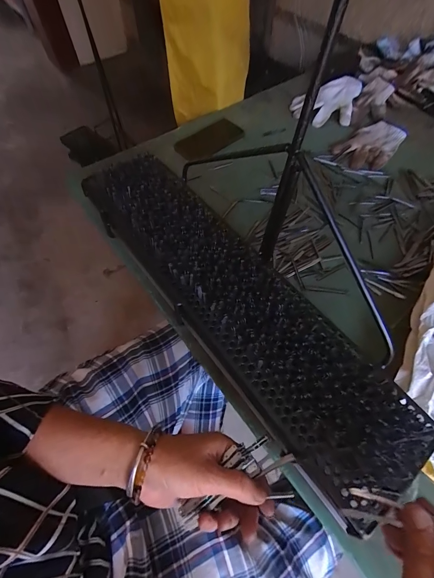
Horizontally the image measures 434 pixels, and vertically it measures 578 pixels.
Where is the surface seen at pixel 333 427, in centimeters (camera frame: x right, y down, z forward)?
(11.9, 14.1, 29.1)

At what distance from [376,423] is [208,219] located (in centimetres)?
33.9

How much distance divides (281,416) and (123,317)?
0.895m

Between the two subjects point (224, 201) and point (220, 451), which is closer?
point (220, 451)

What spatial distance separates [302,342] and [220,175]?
17.26 inches

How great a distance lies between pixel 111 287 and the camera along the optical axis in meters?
1.189

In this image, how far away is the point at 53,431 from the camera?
26.0 centimetres

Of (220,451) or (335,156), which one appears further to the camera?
(335,156)

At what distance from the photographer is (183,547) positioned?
0.334m

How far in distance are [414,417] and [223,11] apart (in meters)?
0.751

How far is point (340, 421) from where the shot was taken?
29.3 centimetres

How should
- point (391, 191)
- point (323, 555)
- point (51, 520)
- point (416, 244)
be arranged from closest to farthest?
point (51, 520) < point (323, 555) < point (416, 244) < point (391, 191)

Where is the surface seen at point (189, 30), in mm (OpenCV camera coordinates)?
(-52, -491, 541)

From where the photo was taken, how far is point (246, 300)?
36.1 cm

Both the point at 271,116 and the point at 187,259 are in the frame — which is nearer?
the point at 187,259

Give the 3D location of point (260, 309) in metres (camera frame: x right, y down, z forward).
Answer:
(0.054, 0.026, 0.355)

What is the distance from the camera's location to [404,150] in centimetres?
71.9

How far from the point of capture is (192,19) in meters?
0.528

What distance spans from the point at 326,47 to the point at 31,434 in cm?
40.9

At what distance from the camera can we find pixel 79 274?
4.151 feet

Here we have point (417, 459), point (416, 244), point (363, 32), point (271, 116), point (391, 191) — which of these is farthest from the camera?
point (363, 32)

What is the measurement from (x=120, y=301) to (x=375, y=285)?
0.928m

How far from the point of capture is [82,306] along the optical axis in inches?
45.39
